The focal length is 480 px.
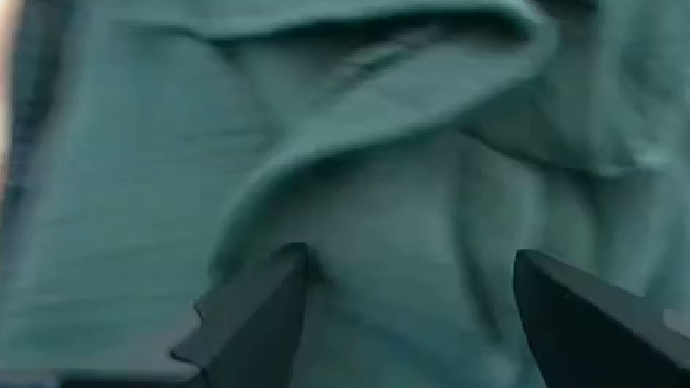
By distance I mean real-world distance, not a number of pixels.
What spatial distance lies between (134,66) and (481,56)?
0.098 m

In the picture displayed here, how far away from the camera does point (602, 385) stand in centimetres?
7.2

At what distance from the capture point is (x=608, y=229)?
0.408 ft

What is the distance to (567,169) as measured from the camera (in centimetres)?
12.1

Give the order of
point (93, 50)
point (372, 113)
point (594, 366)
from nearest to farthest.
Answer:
point (594, 366), point (372, 113), point (93, 50)

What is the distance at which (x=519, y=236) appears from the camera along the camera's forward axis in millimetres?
113

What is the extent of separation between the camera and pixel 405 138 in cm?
10.4

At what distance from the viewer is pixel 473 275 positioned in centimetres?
11.2

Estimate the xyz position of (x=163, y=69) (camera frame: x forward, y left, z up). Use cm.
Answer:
(13.7, 5.2, 3.5)

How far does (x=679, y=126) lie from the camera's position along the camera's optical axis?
0.128 meters

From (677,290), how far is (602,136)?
0.190ft

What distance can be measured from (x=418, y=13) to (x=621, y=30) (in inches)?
2.10

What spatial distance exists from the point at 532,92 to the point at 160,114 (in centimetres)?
10.0

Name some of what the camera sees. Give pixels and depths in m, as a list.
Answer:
- dark green garment [406, 198]: 0.109 m

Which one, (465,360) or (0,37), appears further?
(0,37)

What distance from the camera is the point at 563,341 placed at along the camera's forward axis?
83 millimetres

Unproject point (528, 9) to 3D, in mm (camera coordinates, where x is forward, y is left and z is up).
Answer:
(104, -41, 41)

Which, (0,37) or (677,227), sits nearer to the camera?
(677,227)
